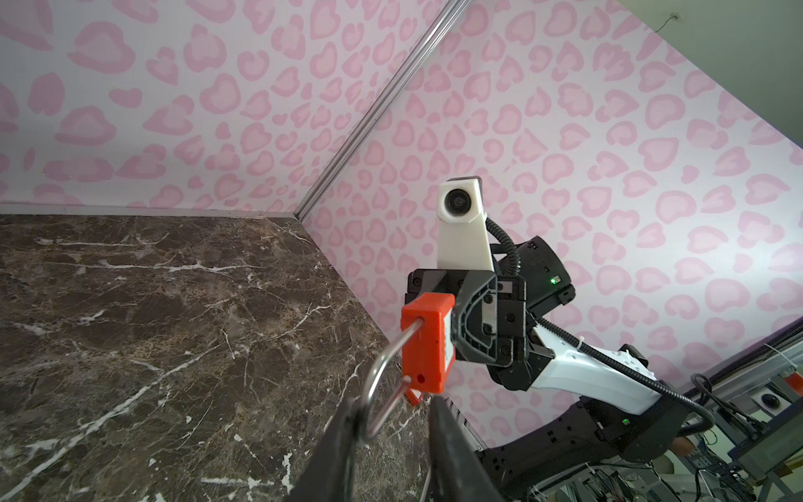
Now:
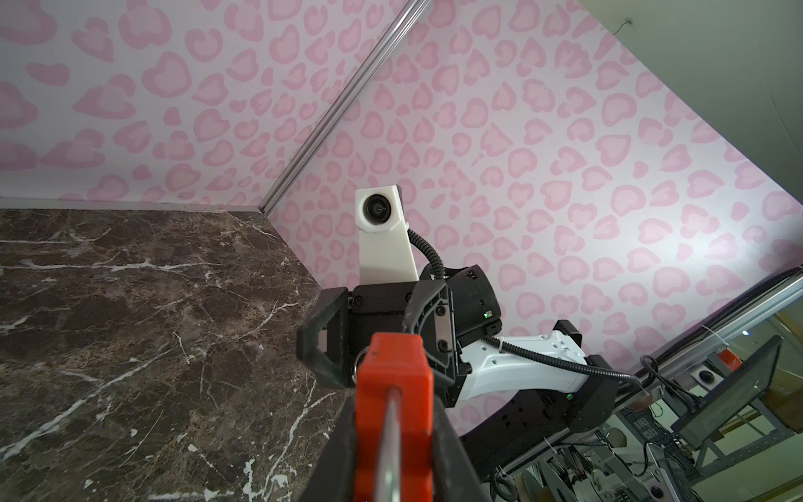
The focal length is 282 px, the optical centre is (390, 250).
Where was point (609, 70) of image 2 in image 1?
[653, 71]
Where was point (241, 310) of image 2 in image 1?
[279, 311]
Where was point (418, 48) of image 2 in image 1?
[450, 57]
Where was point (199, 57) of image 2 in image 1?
[248, 76]
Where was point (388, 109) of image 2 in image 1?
[419, 118]
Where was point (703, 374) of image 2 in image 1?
[766, 398]
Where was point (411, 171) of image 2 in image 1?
[441, 178]
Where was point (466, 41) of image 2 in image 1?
[499, 48]
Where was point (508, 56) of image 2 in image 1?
[543, 61]
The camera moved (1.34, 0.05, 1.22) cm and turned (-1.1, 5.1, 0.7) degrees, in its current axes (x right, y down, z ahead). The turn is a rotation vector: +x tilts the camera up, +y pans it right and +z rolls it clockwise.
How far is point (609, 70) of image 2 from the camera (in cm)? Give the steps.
Same point in image 1: (653, 71)
Lens distortion: small, but non-square pixels can throw off triangulation
Estimated depth ≈ 65.3 cm
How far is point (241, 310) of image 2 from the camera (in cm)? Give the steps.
Same point in image 1: (279, 311)
Lens distortion: small
With the camera's turn undone = (279, 311) rotated by (1.1, -5.1, -0.7) degrees = (250, 309)
Parallax in x = 250 - 241 = 9 px, too small to triangulate
Estimated depth ≈ 56.7 cm
